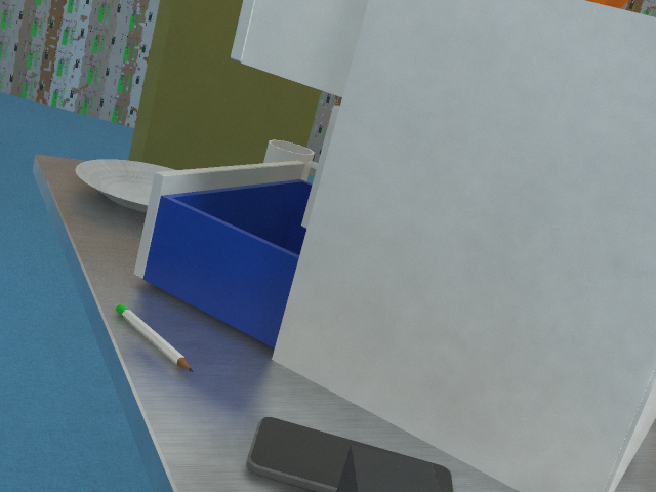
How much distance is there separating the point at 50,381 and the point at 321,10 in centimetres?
134.5

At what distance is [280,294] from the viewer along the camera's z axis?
0.799 meters

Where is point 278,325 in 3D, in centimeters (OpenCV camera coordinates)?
(-4.7, 7.6, 80.4)

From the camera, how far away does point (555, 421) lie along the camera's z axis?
0.669 metres

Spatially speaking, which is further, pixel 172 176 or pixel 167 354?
pixel 172 176

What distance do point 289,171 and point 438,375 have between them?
423 millimetres

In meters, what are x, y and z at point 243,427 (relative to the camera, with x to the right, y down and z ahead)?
(-0.067, 0.145, 0.669)

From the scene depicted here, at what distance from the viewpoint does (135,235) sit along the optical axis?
1024 mm

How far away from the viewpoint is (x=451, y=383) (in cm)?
71.0

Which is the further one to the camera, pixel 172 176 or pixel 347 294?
pixel 172 176

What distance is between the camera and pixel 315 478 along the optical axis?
2.016 ft

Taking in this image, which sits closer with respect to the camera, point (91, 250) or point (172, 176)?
point (172, 176)

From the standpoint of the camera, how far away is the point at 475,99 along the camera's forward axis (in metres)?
0.668

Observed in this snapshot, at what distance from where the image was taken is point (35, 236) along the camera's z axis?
2.607 metres

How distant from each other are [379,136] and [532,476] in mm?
304

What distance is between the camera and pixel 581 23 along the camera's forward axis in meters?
0.621

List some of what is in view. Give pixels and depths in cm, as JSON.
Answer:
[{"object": "pencil", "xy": [153, 336], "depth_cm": 76.1}]

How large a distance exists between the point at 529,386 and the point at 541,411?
21 mm
